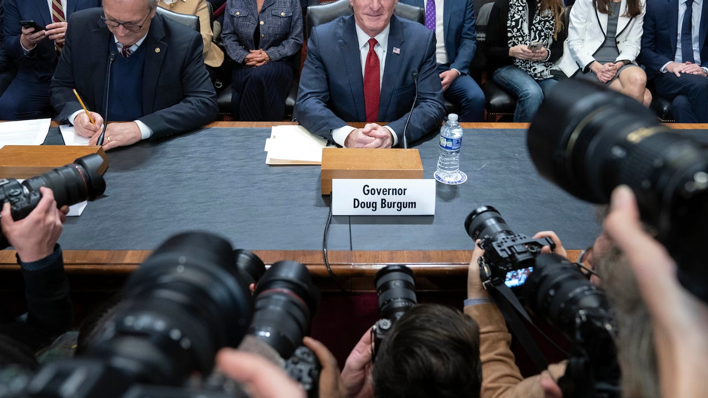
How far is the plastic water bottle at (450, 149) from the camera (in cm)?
183.2
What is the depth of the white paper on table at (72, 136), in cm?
199.6
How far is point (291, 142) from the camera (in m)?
1.992
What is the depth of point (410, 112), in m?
2.236
